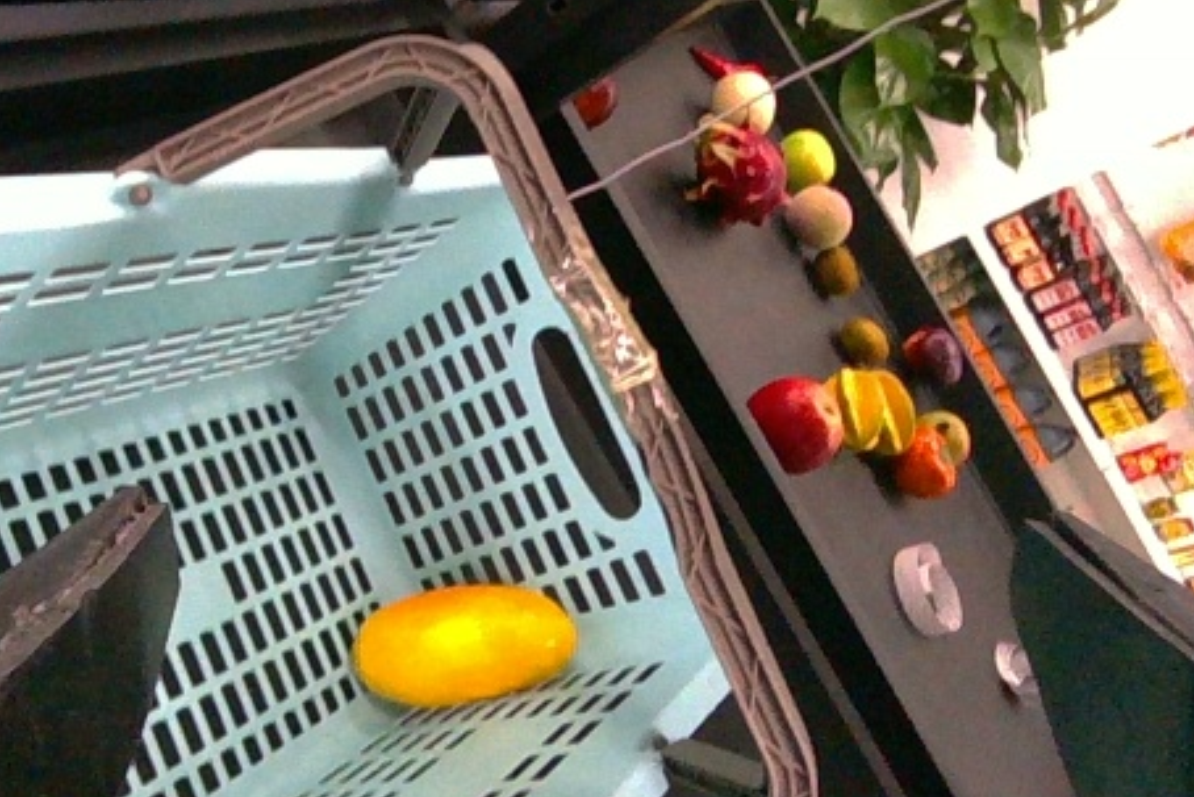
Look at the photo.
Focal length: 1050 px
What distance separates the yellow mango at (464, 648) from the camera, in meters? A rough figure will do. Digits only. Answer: 0.56
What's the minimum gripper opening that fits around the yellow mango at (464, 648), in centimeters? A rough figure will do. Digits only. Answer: 6
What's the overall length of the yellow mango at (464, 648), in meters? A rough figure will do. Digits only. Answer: 0.12
